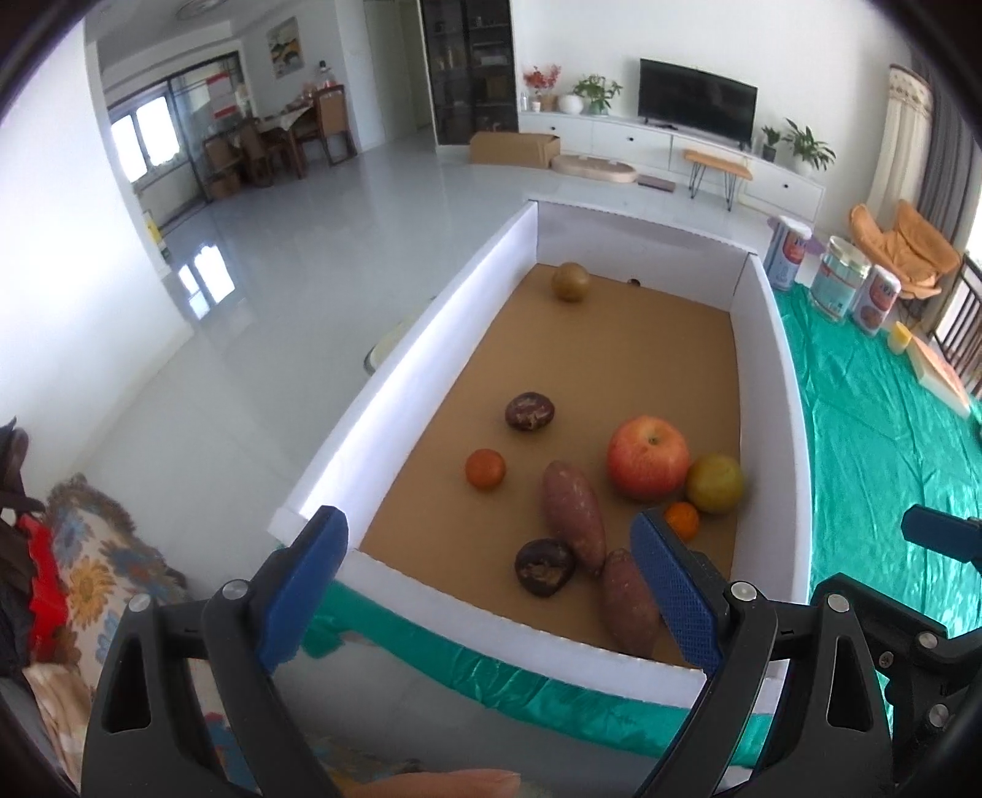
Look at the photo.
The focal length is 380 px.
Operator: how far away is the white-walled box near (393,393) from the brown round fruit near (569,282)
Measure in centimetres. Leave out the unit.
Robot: 26.0
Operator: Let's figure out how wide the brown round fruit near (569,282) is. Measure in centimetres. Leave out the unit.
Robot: 4.7
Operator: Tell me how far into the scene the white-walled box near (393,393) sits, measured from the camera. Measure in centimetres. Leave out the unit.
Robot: 27.6
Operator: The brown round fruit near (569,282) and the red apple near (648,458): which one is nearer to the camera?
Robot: red apple
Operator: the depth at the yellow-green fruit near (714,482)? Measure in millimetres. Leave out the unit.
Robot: 249
